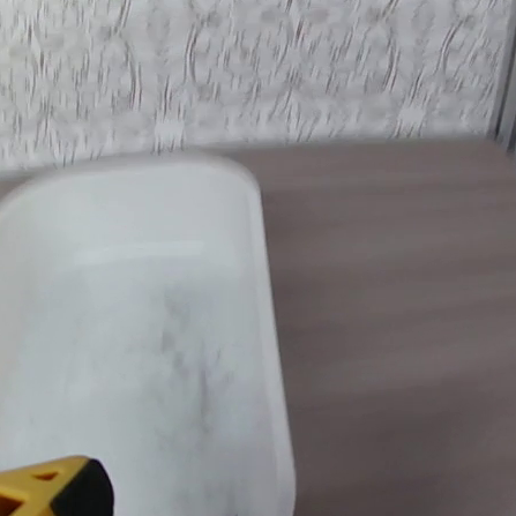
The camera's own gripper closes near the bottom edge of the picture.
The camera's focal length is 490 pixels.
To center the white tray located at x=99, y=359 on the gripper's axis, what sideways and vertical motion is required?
125 mm left; 76 mm down
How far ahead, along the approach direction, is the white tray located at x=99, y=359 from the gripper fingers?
129 mm
